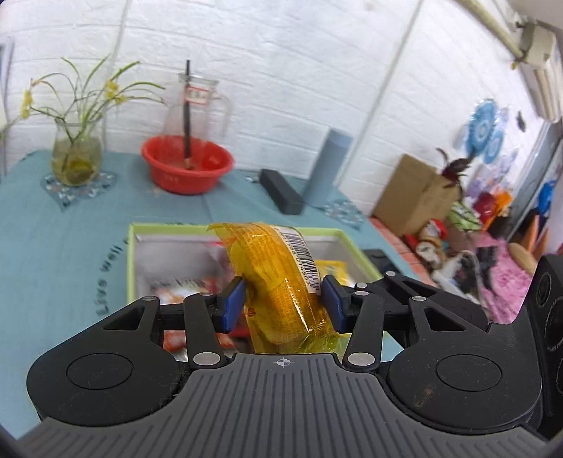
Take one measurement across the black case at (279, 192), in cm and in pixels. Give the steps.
Physical span ≈ 5.7 cm
Endpoints: (271, 199), (290, 184)
Span in the image = √((290 - 271)² + (199 - 184)²) = 24 px
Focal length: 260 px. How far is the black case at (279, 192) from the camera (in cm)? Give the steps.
Distance = focal length · physical span / span in the image = 260 · 5.7 / 24 = 61.8 cm
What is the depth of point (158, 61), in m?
0.421
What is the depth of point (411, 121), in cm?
76.3
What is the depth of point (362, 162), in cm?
80.0
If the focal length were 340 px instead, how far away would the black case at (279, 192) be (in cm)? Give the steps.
Distance = focal length · physical span / span in the image = 340 · 5.7 / 24 = 80.8 cm
